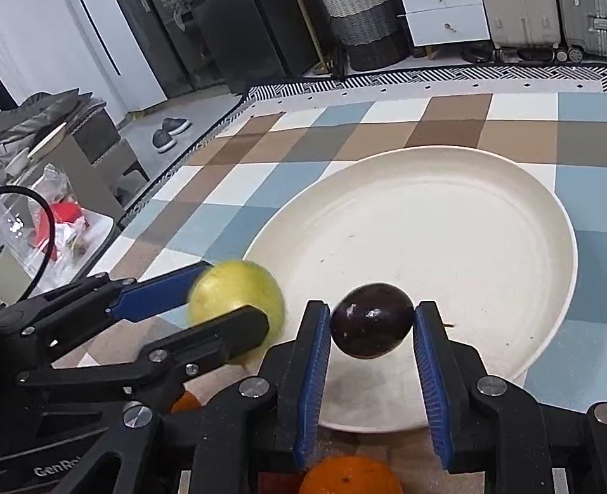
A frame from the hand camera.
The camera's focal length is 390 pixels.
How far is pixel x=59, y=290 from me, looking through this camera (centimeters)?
19 centimeters.
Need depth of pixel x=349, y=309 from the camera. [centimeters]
12 centimeters.
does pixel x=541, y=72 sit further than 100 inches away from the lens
No.
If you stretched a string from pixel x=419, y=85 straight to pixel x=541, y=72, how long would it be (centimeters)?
51 centimeters.
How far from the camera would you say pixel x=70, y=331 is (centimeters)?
17 centimeters.
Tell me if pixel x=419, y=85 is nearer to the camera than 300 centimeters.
Yes.
